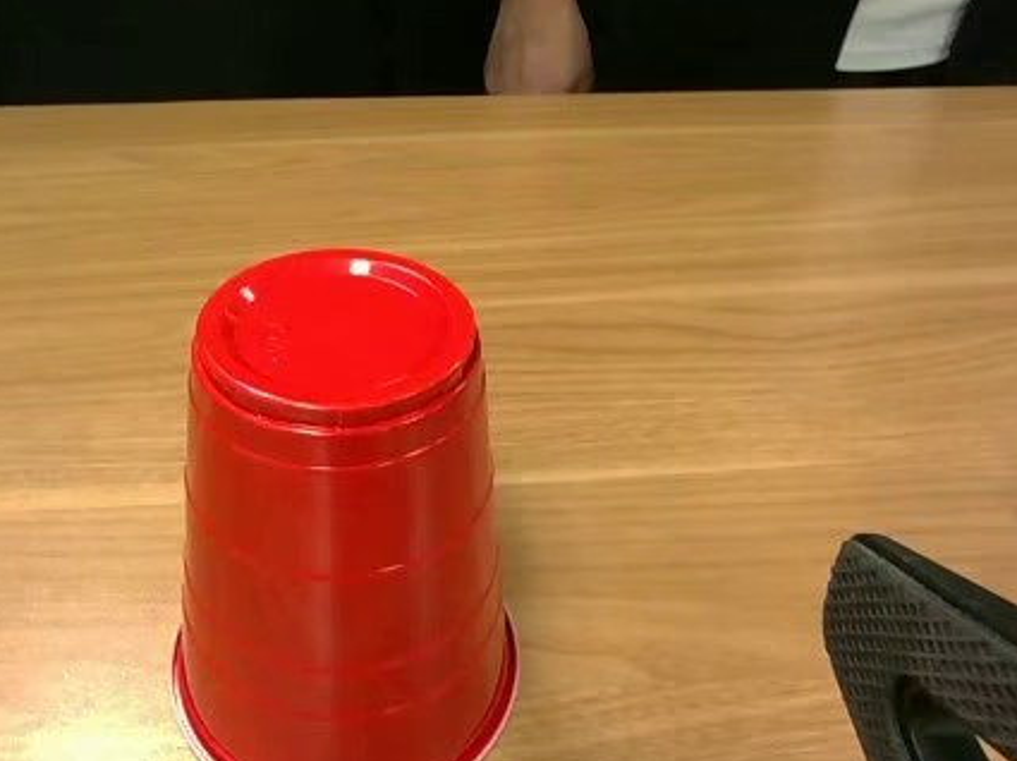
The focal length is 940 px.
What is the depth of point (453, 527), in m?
0.204
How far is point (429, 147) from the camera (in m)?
0.551
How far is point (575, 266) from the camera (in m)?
0.440
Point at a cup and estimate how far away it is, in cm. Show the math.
Location: (345, 661)
Edge pixels: (187, 533), (494, 533)
Size in the image = 494 - 187 = 307 px
Physical size ≈ 7.1 cm
Distance = focal length × physical size / size in the image = 940 × 7.1 / 307 = 21.7 cm
